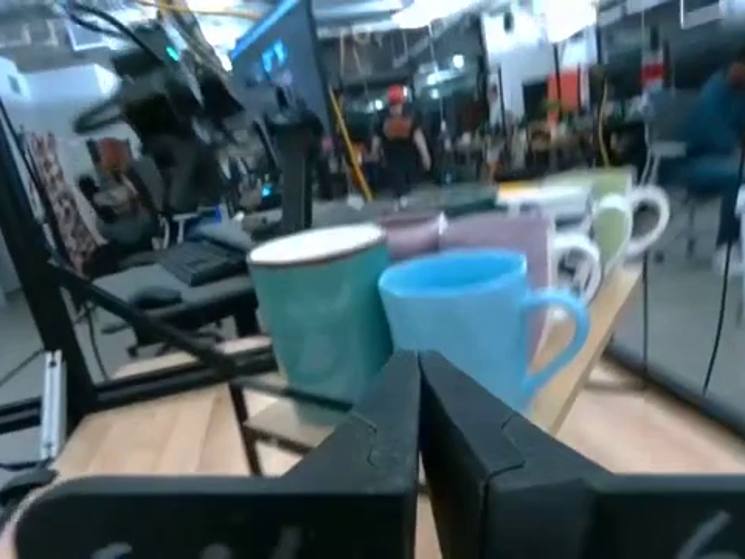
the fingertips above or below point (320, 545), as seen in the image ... above
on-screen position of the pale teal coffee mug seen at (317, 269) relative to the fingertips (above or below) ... above
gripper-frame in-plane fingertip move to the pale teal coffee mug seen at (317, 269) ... left: 1.8 inches; down: 1.7 inches
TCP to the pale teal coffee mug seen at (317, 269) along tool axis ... 7.5 inches
